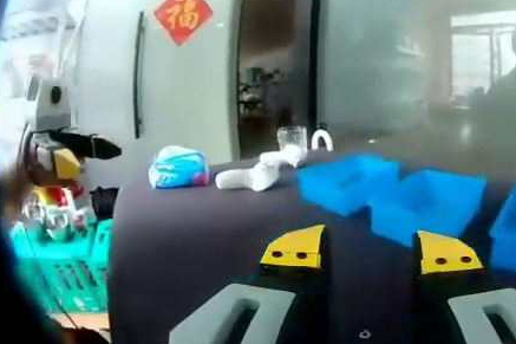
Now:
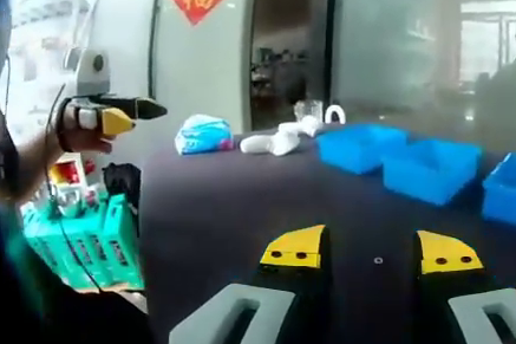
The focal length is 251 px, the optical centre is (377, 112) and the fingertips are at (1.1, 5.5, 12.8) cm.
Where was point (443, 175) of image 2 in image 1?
[441, 214]
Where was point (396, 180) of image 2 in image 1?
[385, 225]
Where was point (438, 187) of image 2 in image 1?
[436, 226]
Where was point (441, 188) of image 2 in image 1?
[439, 227]
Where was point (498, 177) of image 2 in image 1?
[507, 222]
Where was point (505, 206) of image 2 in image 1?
out of view
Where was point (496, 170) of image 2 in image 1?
[503, 213]
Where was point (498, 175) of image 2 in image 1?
[506, 219]
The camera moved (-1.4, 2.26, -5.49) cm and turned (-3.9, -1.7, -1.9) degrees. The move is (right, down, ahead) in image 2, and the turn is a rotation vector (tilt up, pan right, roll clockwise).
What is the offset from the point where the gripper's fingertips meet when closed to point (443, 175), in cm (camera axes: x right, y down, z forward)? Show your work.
In image 1: (441, 214)
Lens distortion: too large to triangulate
Depth by eye ≈ 31.7 cm
Right of the camera ≈ 8.8 cm
Down from the camera ≈ 8.3 cm
From the fingertips = (right, down, depth) - fingertips = (8.8, 8.3, 31.7) - (1.1, 5.5, 12.8) = (7.7, 2.8, 18.9) cm
Between the fingers? no
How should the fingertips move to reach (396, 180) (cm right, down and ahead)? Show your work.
In image 1: (385, 225)
Lens distortion: too large to triangulate
Depth by eye ≈ 36.8 cm
Right of the camera ≈ 2.9 cm
Down from the camera ≈ 10.1 cm
From the fingertips = (right, down, depth) - fingertips = (2.9, 10.1, 36.8) - (1.1, 5.5, 12.8) = (1.8, 4.6, 24.0) cm
Between the fingers? no
